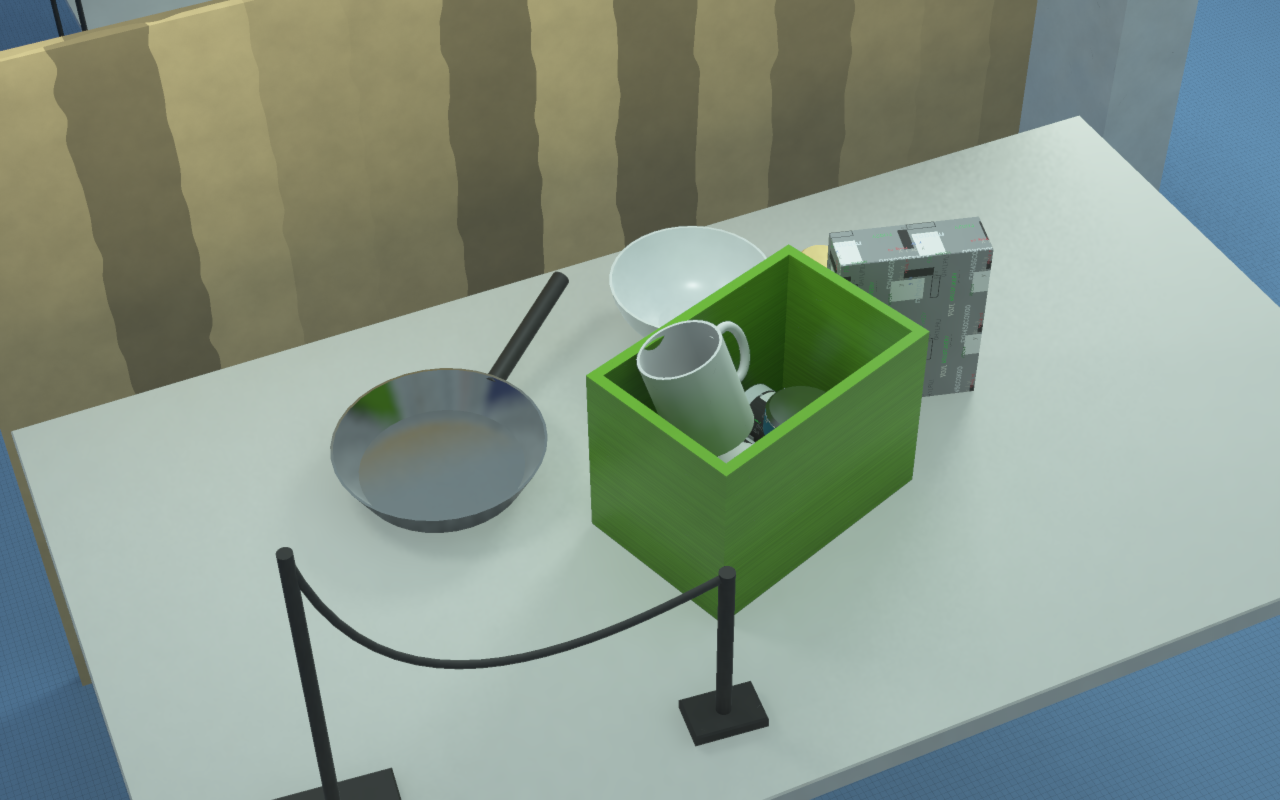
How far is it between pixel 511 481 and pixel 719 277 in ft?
1.33

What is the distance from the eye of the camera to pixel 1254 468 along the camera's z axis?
7.419ft

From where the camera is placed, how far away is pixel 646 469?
2.06m

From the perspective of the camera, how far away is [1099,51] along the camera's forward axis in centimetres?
327.7

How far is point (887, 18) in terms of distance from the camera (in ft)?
8.81

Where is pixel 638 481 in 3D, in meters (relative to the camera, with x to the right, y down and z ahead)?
(-0.002, 0.084, 2.089)

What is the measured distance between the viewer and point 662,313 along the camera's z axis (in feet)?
8.06

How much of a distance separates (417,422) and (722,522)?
0.47 metres

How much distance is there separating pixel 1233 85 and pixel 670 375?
2.14m

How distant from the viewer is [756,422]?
2233mm

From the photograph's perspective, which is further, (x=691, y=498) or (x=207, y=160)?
(x=207, y=160)

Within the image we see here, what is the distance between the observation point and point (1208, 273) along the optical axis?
2.50 metres

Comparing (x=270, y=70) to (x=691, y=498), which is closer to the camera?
(x=691, y=498)

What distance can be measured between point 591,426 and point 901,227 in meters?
0.42

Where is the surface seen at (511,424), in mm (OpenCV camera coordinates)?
(-146, 28, 2310)

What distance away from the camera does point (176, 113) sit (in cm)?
232.1

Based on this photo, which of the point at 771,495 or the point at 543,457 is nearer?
the point at 771,495
